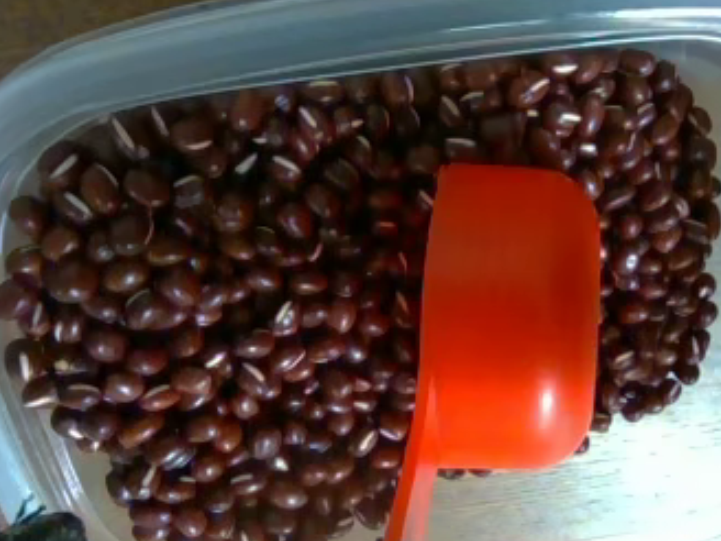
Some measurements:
Work out how far point (x=656, y=113) is from the camera's viewpoint. No need to be exact. Spell it out.
Answer:
one hundred forty millimetres
Quick one: depth of point (x=691, y=275)? No need to be exact. Spell it out.
Answer:
one hundred fifty-one millimetres
What's the range from the camera to point (x=121, y=396)? No need to be exact. Spell it out.
Answer:
one hundred thirty millimetres
Give me the depth of point (x=651, y=511). No need to be exact. Spell it out.
Answer:
two hundred eighteen millimetres
Tell me the distance between point (x=225, y=119) and point (x=691, y=275). No need to be exact. Spell it out.
Answer:
one hundred three millimetres
How far do you reckon point (x=121, y=396) is from point (x=111, y=482)? No need to be exact. Spell it out.
Answer:
twenty-two millimetres
Is the separation between point (x=225, y=119) and the camera under 53 millimetres?
Answer:
no
